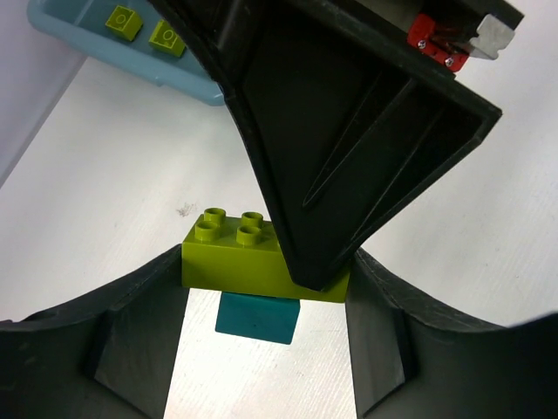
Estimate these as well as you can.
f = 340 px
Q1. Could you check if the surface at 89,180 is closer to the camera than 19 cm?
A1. nope

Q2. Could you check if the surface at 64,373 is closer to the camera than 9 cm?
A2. yep

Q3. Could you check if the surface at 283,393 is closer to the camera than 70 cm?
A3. yep

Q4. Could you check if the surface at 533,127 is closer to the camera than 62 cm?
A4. yep

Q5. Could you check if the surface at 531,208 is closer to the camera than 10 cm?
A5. nope

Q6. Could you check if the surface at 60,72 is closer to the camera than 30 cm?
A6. nope

